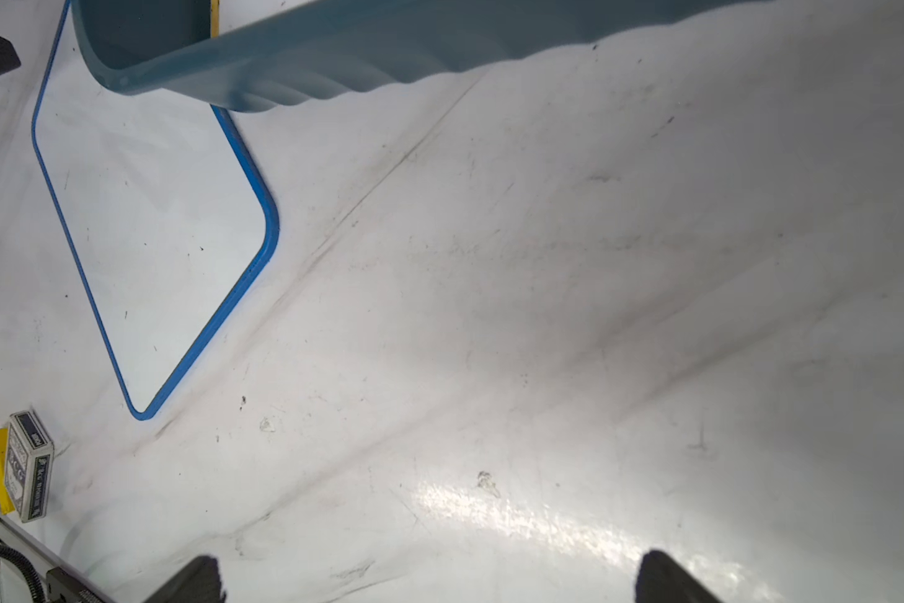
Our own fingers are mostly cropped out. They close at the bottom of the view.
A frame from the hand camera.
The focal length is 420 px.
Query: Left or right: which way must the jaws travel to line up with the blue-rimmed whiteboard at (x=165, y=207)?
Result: left
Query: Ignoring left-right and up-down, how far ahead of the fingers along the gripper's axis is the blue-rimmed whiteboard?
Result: 0.235 metres
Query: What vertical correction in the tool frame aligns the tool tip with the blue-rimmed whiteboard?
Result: up by 0.043 metres
